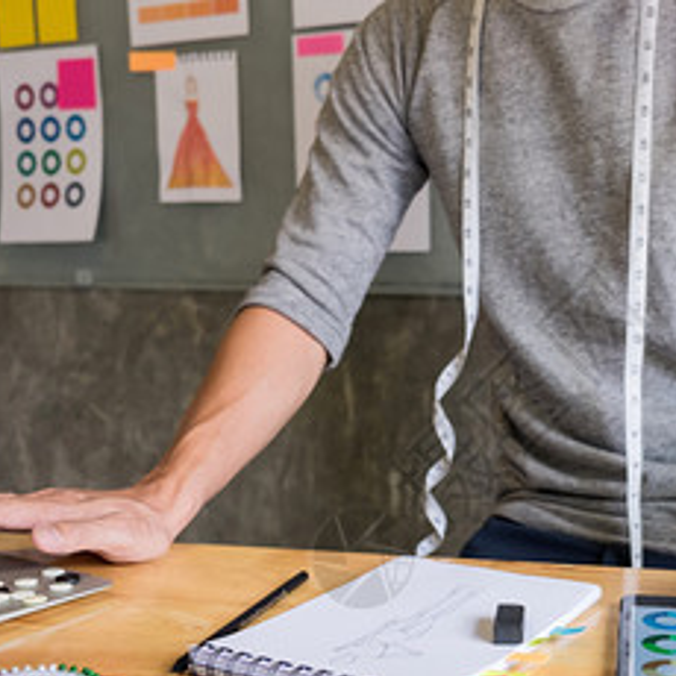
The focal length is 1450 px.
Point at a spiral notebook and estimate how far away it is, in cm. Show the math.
Position in the image: (392, 639)
Edges: (189, 671), (598, 598)
Span in pixels = √((598 - 189)² + (671 - 598)²) = 415 px
Actual span ≈ 21.0 cm
Distance from the camera = focal length × actual span / span in pixels = 1450 × 21.0 / 415 = 73.4 cm
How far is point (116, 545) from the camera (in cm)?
91.3
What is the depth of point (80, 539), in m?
0.905
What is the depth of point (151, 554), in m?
0.929
